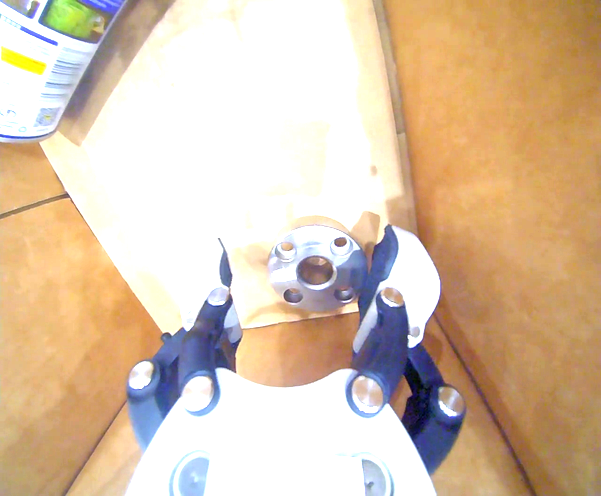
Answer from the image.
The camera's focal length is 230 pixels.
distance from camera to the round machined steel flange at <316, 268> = 13.7 cm
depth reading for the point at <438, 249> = 10.4 cm
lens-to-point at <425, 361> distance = 7.7 cm
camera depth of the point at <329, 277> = 13.4 cm
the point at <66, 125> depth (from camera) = 13.3 cm
